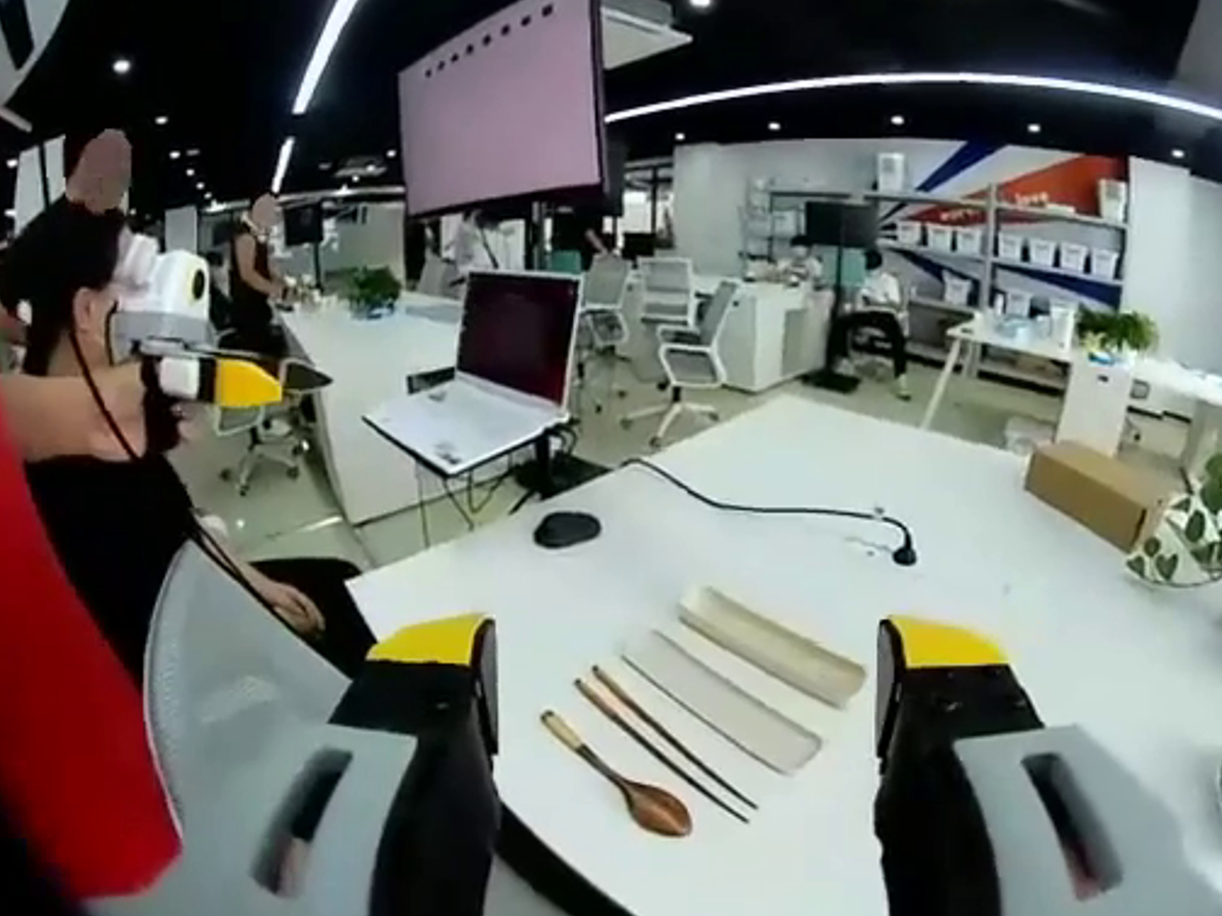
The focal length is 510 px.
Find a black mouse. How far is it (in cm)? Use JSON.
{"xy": [564, 530], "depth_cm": 72.9}
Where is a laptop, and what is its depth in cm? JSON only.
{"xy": [506, 397], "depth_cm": 96.1}
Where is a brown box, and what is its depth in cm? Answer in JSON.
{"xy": [1104, 494], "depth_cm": 67.7}
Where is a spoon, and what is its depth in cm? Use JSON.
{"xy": [657, 810], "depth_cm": 32.2}
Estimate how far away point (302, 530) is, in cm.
189.3
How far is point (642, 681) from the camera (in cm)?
47.8
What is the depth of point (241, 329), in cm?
270.7
